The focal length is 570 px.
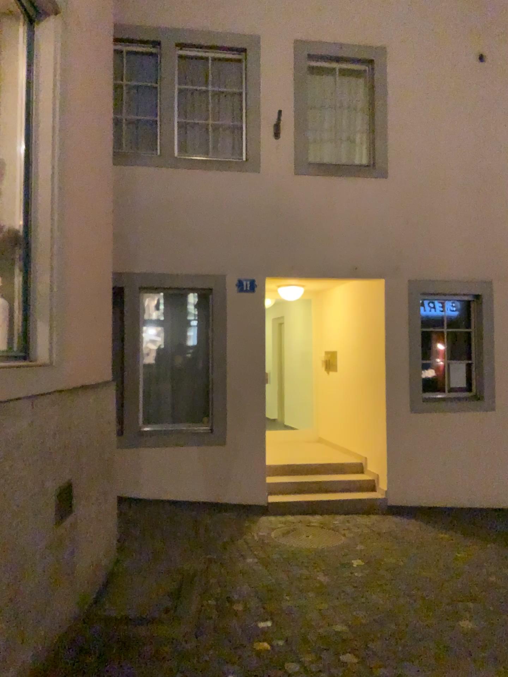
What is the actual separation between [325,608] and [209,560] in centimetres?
118

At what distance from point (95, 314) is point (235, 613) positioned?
87.4 inches

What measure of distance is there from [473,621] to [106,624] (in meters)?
2.25

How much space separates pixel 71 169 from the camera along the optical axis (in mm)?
3600

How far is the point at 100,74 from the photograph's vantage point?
4121mm

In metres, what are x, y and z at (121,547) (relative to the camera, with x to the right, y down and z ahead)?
(-1.07, 1.77, 4.64)

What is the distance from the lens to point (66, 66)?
3445 mm

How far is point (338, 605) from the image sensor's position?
366 centimetres

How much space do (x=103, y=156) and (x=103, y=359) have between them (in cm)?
154

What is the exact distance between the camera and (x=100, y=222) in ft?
14.0

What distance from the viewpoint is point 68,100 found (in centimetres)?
361

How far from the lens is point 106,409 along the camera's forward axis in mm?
4414

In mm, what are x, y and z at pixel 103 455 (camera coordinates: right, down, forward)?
(-1131, 935, 4277)

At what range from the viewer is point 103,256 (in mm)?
4352

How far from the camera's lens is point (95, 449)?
3.99 meters

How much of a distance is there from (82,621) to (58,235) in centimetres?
228

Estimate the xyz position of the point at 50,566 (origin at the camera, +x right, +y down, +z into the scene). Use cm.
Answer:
(-105, 121, 292)
